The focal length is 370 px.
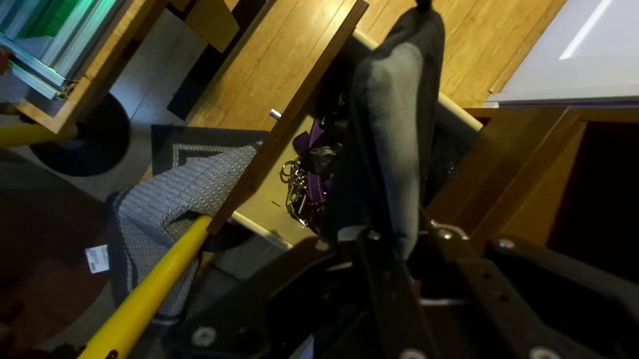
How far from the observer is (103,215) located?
1412 millimetres

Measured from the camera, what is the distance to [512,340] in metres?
0.073

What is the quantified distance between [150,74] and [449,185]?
1.260 m

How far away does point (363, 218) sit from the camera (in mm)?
142

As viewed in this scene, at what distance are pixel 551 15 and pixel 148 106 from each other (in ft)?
5.246

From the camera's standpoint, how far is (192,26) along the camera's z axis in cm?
83.8

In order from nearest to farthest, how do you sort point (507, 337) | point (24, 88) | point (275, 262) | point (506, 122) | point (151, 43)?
1. point (507, 337)
2. point (275, 262)
3. point (506, 122)
4. point (24, 88)
5. point (151, 43)

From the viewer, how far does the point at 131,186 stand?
1.424 m

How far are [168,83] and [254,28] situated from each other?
1.256 ft

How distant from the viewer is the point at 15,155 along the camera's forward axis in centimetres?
136.4

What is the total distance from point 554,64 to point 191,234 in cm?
130.6

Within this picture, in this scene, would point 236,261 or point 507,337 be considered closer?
point 507,337

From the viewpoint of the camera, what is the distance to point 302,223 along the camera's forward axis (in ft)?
2.125

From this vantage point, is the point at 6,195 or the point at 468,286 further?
the point at 6,195

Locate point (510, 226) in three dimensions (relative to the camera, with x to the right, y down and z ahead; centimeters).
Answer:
(18.7, 4.5, 36.2)

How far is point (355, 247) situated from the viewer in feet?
0.412

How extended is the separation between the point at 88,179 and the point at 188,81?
56.5 cm

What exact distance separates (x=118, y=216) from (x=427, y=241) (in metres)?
1.434

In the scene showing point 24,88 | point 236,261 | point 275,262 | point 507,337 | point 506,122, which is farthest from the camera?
point 236,261

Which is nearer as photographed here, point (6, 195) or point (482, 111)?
point (482, 111)

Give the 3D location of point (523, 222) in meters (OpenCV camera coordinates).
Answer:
(0.200, 0.041, 0.362)

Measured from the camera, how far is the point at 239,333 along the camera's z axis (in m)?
0.086

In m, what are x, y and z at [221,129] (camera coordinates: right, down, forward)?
(-0.388, -0.200, 1.417)
